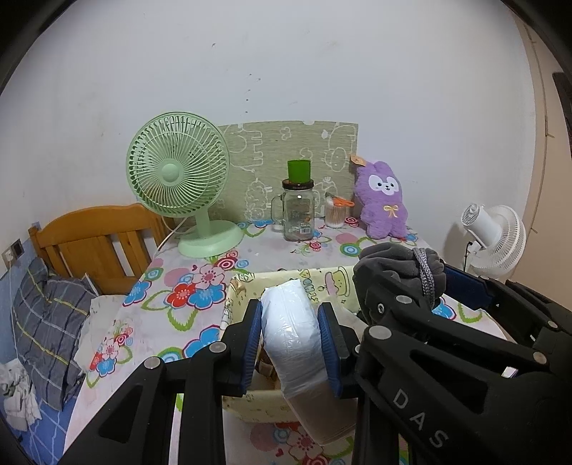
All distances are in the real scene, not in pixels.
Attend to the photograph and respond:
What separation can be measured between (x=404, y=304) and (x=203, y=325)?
1.017 feet

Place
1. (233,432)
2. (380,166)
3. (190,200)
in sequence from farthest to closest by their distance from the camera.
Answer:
(380,166), (190,200), (233,432)

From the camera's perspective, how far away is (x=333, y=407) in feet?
0.267

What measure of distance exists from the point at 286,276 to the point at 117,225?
0.651 metres

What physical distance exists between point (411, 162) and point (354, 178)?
0.206 m

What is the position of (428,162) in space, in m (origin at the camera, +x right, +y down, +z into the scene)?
(0.460, -0.286, 0.572)

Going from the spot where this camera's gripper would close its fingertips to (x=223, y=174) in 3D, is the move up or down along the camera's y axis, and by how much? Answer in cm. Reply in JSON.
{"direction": "up", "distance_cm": 17.9}

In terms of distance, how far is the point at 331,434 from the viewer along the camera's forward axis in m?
0.076

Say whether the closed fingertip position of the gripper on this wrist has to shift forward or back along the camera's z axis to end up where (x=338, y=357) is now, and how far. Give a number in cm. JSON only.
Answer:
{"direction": "back", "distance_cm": 6.3}

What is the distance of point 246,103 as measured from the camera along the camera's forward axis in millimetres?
471

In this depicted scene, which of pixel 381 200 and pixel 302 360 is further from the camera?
pixel 381 200

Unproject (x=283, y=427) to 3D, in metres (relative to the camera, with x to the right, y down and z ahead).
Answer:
(-0.005, 0.193, 0.181)

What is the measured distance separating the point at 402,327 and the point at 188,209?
0.424 metres

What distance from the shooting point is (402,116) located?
1.633 feet

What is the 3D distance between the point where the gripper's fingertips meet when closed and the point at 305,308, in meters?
0.024

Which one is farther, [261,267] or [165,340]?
[261,267]

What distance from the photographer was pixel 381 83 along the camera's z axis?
1.466ft

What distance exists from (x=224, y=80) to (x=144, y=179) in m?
0.336

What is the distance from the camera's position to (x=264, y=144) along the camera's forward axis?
53.6 cm

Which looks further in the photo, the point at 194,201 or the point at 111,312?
the point at 111,312

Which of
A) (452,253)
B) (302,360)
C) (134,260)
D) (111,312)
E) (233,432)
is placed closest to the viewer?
(302,360)

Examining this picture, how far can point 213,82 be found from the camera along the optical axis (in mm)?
426

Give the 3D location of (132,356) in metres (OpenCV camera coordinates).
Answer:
(-0.237, 0.163, 0.244)

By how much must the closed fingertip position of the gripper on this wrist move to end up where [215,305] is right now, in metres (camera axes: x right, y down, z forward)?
(-0.123, 0.059, 0.220)

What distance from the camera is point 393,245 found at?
0.406 ft

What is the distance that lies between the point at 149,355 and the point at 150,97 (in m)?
0.633

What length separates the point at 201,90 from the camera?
43.4 cm
